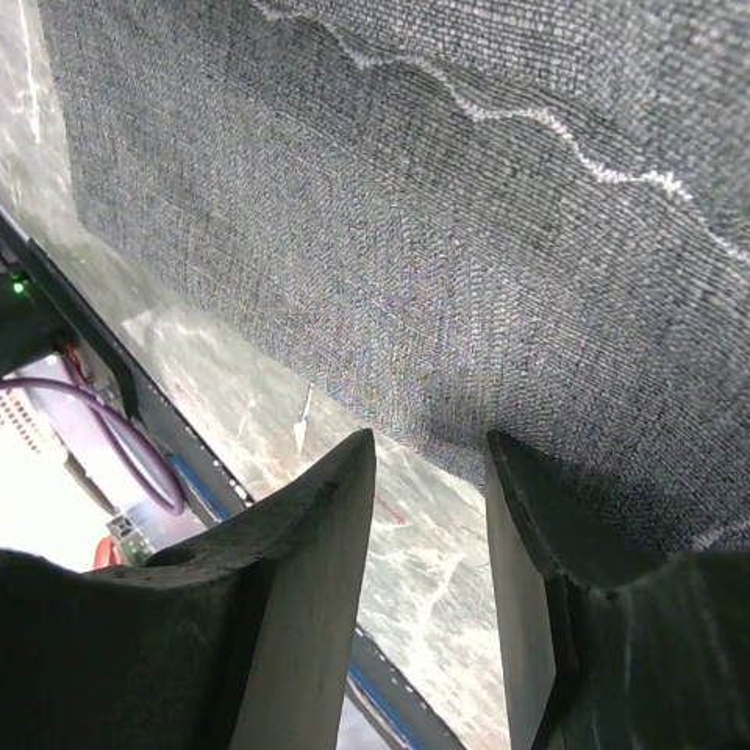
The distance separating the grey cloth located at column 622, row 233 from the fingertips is 7.3 cm.
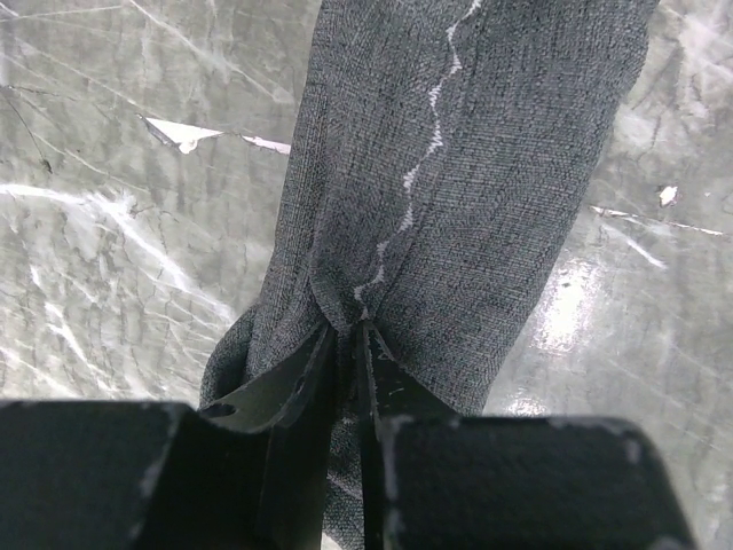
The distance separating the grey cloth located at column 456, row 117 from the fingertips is 7.4 cm.
